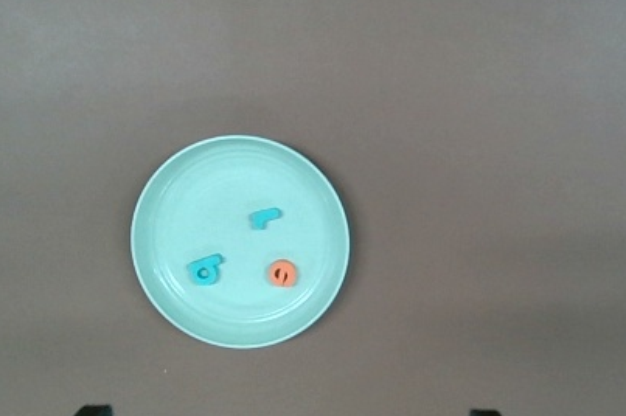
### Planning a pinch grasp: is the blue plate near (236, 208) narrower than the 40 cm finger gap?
yes

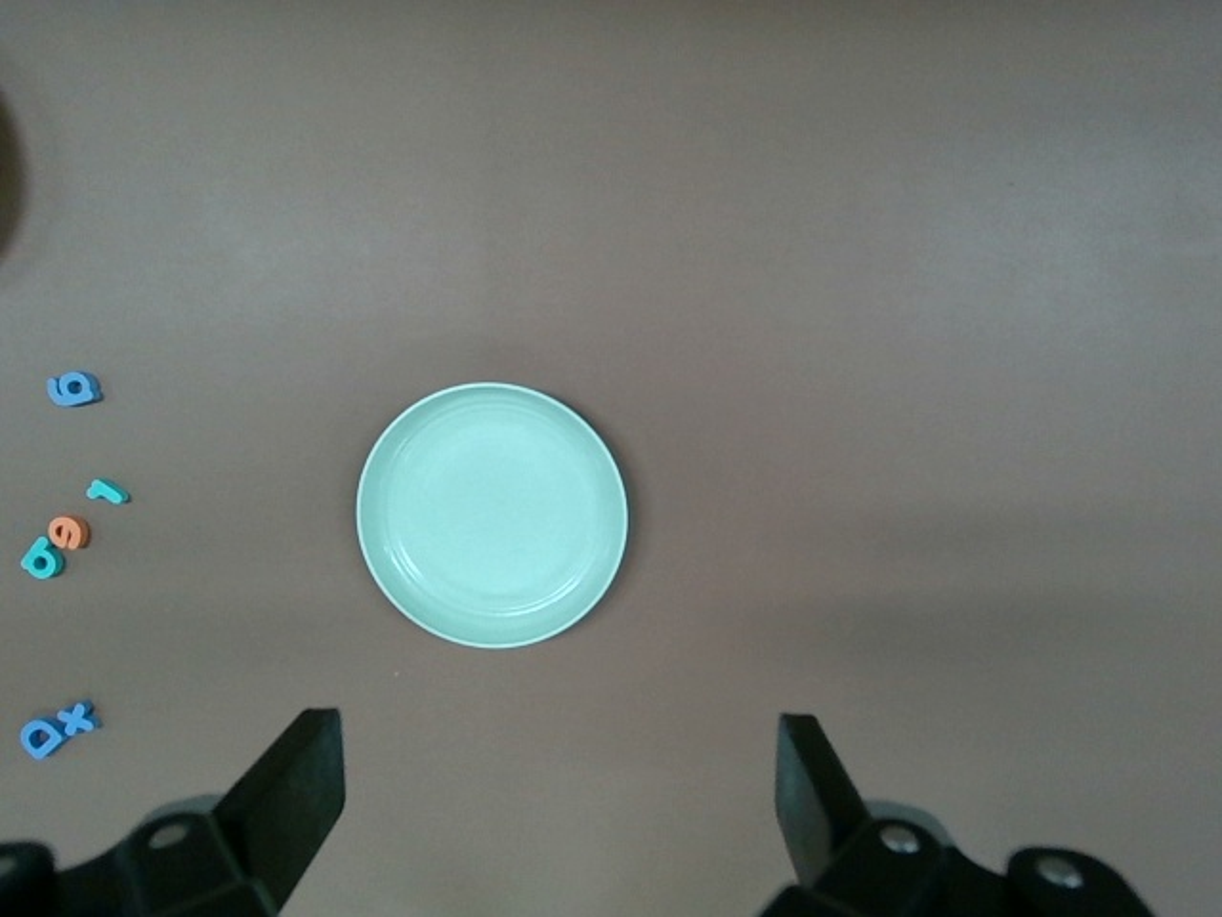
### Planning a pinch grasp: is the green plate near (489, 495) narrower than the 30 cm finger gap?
yes

